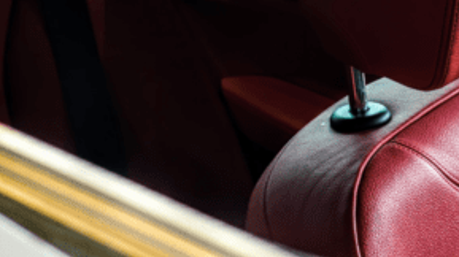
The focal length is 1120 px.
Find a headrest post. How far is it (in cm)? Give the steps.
Pixel: (358, 108)
Edge pixels: (356, 69), (361, 130)
Apparent span = √((361 − 356)² + (130 − 69)²) = 61 px
Actual span ≈ 6.2 cm
Distance = focal length × actual span / apparent span = 1120 × 6.2 / 61 = 113.8 cm
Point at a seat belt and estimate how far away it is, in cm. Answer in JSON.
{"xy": [64, 3], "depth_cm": 146.0}
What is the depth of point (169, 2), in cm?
158.7
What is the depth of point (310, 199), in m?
1.056
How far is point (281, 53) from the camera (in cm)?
156.4
